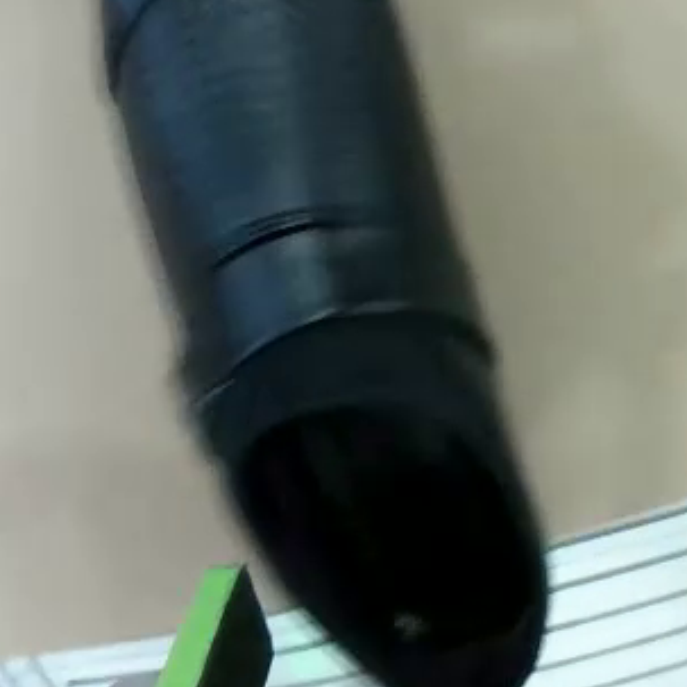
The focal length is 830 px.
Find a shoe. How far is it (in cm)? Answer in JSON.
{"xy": [289, 225], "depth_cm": 17.2}
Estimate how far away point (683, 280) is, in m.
0.264
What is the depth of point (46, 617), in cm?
28.9
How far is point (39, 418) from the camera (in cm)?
26.1
